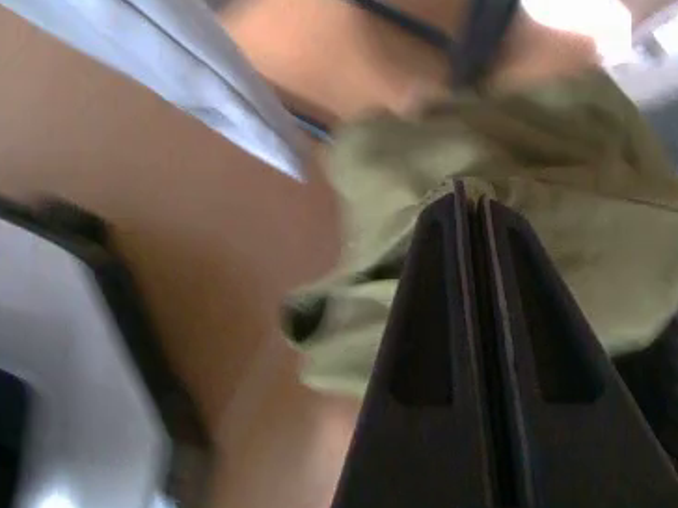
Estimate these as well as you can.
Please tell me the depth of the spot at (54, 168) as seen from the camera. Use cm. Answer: 67.3 cm
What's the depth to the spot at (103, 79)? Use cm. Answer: 66.7 cm
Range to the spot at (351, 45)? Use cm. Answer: 62.3 cm
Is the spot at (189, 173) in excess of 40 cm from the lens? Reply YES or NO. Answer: YES
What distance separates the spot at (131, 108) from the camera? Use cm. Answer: 66.1 cm
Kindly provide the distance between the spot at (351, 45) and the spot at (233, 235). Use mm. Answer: 231 mm
